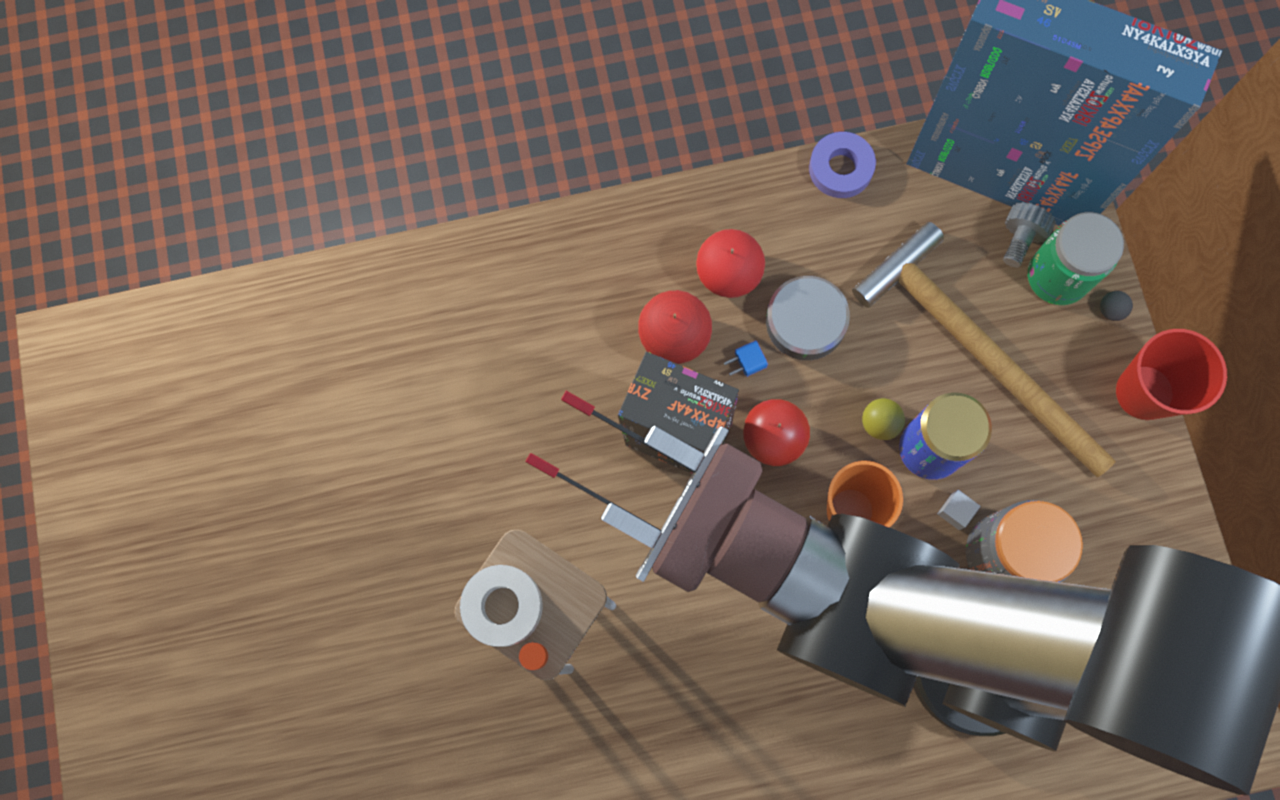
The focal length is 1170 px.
how much further is the can located at 807,318 than the box located at 1059,103 from the cam
(A) 0.3 ft (B) 0.5 ft
B
The ball located at 883,419: more than 2 ft from the lens or not?
(A) No (B) Yes
B
depth of pixel 589,288
(A) 4.2 ft (B) 2.4 ft
A
If I'm looking through this camera, how far away is pixel 442,334?
(A) 7.9 ft (B) 2.2 ft (C) 4.1 ft
C
What's the camera's distance to pixel 925,462?
(A) 15.7 ft (B) 3.8 ft (C) 7.7 ft (D) 32.2 ft
B
depth of pixel 558,725
(A) 3.8 ft (B) 2.1 ft
A
Depth to pixel 464,240, please.
(A) 8.4 ft (B) 4.2 ft
B
I want to know how far pixel 342,615 is from the camera.
(A) 8.1 ft (B) 3.9 ft
B
